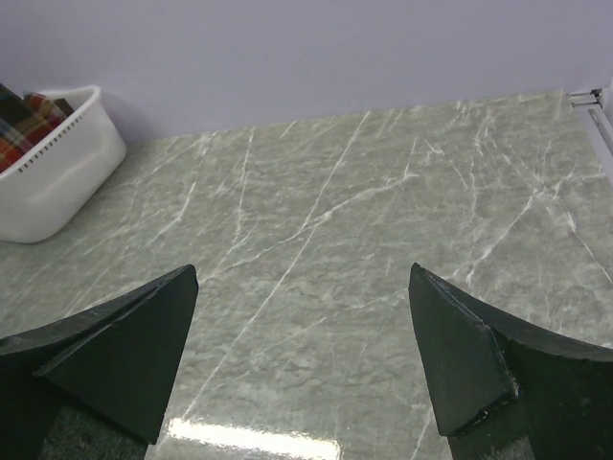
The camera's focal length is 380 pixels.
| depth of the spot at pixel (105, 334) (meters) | 0.09 |
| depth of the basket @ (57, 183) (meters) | 0.67 |
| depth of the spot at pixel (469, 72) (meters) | 0.63 |
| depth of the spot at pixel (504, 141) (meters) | 0.57 |
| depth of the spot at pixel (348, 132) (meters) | 0.69 |
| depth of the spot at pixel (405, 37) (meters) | 0.61 |
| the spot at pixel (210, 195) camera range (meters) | 0.66 |
